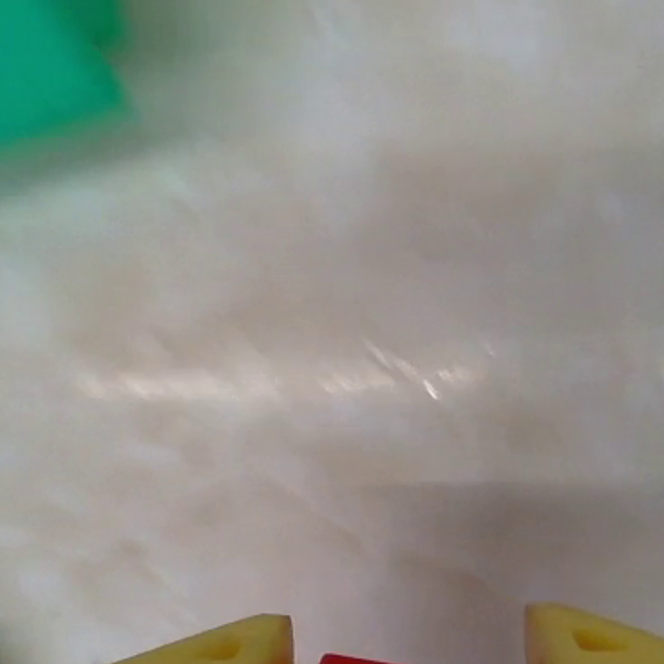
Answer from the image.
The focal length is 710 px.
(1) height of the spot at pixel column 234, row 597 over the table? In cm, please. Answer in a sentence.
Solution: Its height is 0.0 cm.
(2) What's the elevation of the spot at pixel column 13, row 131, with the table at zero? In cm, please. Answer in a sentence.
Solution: Its height is 2.8 cm.
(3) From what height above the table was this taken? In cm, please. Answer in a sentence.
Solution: The camera is at 12.9 cm.
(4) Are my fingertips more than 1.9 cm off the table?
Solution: yep
